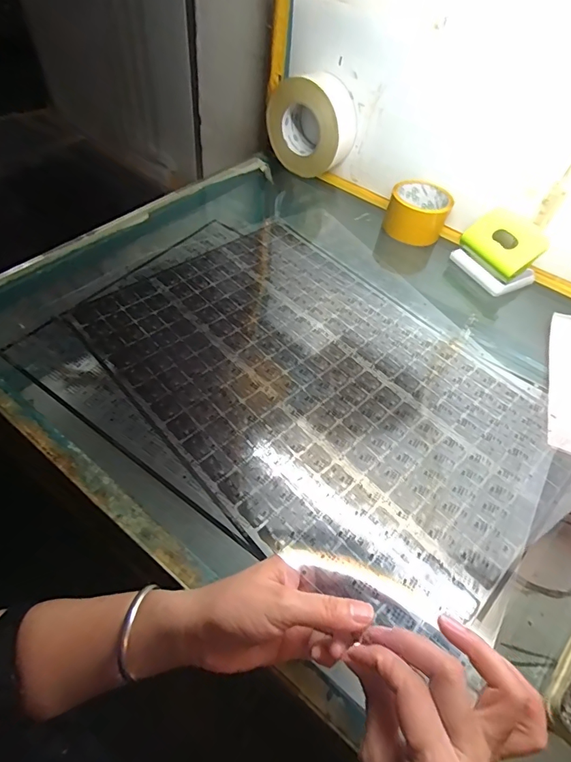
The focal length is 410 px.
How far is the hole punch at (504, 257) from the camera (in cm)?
58.0
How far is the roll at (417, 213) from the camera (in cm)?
64.3
